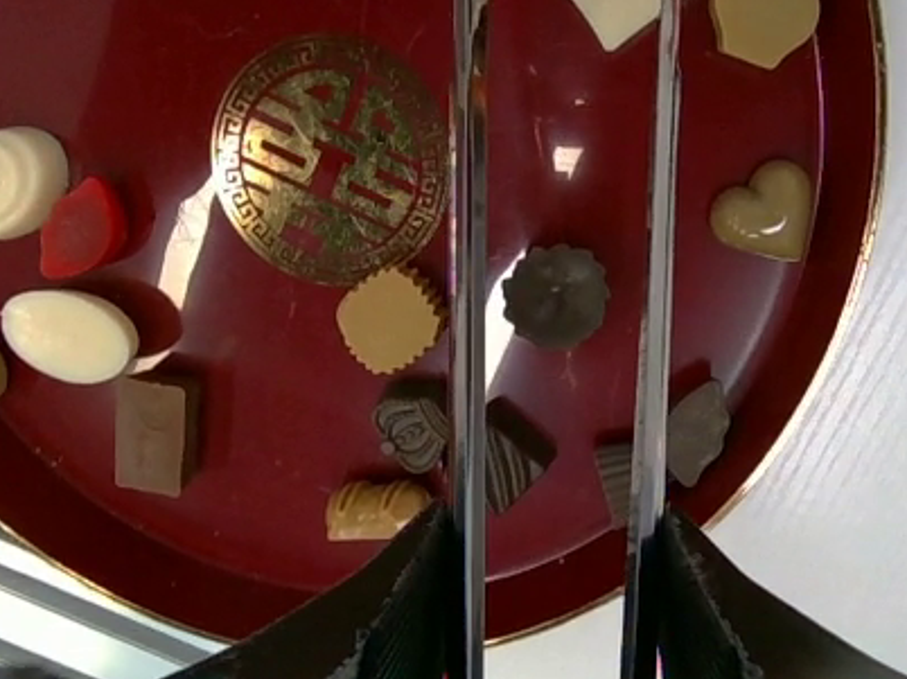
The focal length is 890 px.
Q: If the image were rotated 180 degrees, which side would the round red plate at (37,19) be on, left or right?
A: right
Q: If the camera pans right, does the round red plate at (37,19) leave the frame later or earlier than whatever is at the centre right now?
A: earlier
Q: Suppose someone nudged the gold round emblem at (328,143) farther from the gripper. In the camera's view, would it shift left or right?
A: left
Q: Suppose the picture is rotated 180 degrees. Which side of the gripper would the gold round emblem at (328,143) then be on, right or left?
A: right
